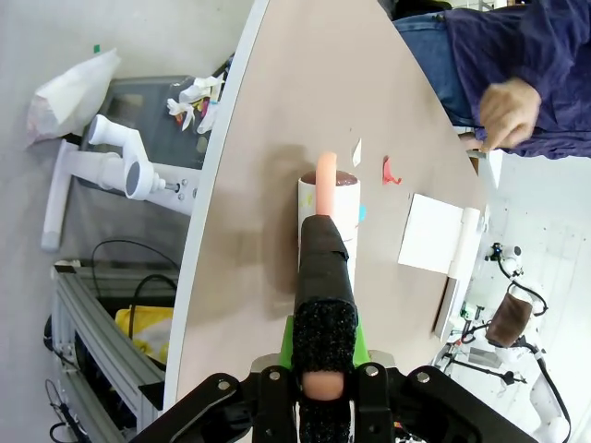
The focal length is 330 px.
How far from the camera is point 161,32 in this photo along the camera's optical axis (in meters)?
0.907

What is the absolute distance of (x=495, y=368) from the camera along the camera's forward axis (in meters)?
2.433

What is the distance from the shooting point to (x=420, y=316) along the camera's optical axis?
25.99 inches

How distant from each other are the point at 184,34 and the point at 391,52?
93.5 centimetres

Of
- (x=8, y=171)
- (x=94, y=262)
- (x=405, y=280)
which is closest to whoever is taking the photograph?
(x=405, y=280)

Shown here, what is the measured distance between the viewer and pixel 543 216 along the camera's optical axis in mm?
3062

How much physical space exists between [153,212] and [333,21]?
966 millimetres

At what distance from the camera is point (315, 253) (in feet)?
0.455

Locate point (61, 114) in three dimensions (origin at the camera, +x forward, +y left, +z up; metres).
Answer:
(0.611, 0.543, 0.258)

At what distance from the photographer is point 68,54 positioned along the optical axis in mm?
701

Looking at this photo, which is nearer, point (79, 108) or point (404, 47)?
point (404, 47)

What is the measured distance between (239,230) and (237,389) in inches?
5.18

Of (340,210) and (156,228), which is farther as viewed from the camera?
(156,228)

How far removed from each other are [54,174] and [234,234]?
33.55 inches

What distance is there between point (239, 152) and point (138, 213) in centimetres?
93.9

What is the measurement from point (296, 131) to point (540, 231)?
395.8 centimetres

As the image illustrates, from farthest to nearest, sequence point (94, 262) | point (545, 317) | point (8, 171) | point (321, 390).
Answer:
point (545, 317), point (94, 262), point (8, 171), point (321, 390)

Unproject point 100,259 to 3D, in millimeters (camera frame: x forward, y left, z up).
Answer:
(921, 611, -104)

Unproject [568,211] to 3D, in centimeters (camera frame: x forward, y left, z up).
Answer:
(286.2, -304.0, 16.4)

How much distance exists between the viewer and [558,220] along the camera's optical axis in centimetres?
294.0

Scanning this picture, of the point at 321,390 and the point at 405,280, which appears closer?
the point at 321,390

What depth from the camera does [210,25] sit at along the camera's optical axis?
1.037 m

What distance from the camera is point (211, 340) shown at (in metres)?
0.214
